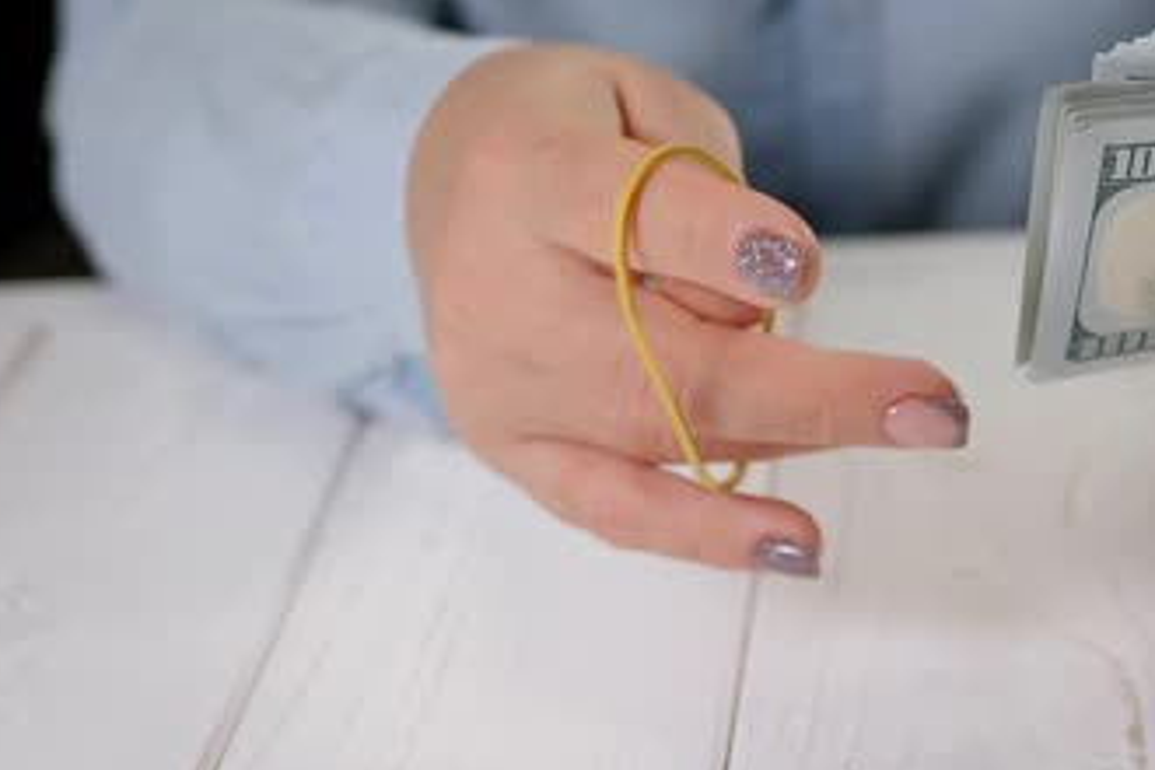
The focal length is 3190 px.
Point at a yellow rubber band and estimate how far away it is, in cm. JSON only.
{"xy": [635, 309], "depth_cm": 50.0}
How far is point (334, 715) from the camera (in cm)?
52.8
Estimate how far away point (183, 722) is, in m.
0.527
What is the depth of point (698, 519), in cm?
51.2
